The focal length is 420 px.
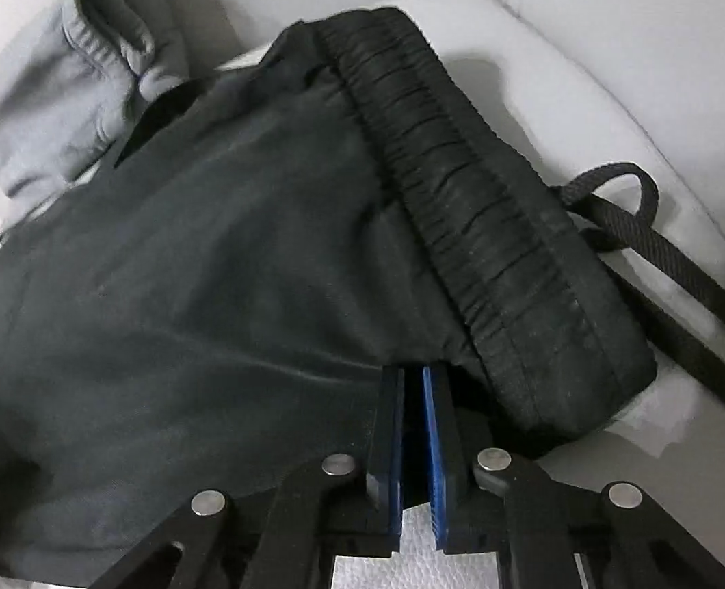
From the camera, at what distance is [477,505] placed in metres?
0.069

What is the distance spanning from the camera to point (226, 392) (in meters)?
0.130

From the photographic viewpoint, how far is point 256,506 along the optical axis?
0.071 metres

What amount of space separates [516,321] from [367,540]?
2.80 inches

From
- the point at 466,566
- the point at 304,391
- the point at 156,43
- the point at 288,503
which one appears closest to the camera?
the point at 288,503

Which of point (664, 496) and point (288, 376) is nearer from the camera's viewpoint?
point (664, 496)

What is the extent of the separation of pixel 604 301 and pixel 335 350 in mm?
80

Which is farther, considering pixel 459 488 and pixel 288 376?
pixel 288 376

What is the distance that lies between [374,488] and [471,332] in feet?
0.186

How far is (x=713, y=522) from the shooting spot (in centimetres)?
7.5

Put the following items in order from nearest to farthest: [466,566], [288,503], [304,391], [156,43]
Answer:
[288,503], [466,566], [304,391], [156,43]

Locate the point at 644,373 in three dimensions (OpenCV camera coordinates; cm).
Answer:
(7.5, 2.2, 9.4)

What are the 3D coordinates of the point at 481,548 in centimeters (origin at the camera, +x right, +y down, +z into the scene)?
(2.0, 4.7, 6.5)

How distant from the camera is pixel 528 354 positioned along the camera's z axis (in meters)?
0.107

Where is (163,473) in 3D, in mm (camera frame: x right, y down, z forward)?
(-68, 60, 122)

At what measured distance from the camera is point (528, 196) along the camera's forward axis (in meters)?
0.122

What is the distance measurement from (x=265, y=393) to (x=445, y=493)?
0.072 m

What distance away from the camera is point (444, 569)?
0.096m

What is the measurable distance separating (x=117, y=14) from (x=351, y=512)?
1.414ft

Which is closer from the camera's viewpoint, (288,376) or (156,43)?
(288,376)

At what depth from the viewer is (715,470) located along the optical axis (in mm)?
82

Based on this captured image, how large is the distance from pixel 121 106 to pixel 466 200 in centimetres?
33.8

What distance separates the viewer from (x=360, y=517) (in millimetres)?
70
